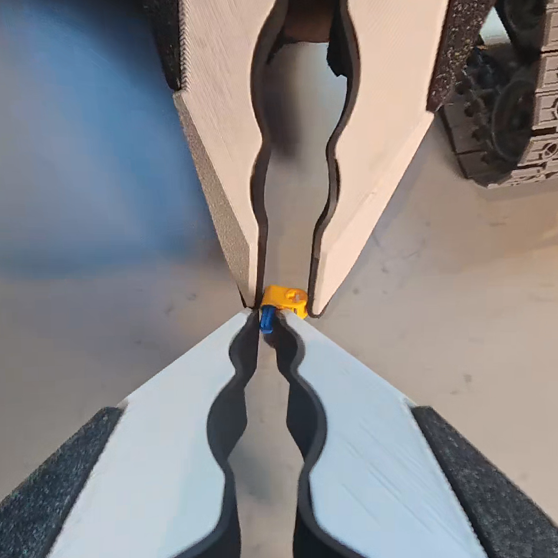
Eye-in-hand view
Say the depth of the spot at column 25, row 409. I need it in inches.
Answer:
6.1 in
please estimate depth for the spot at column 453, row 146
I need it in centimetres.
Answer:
22.5 cm
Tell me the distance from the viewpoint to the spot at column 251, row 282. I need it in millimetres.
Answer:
148 mm
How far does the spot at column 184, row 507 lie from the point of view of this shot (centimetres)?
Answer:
6.9 cm
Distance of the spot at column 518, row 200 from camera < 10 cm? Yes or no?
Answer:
no
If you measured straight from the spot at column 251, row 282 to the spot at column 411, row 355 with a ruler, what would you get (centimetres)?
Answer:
7.3 cm
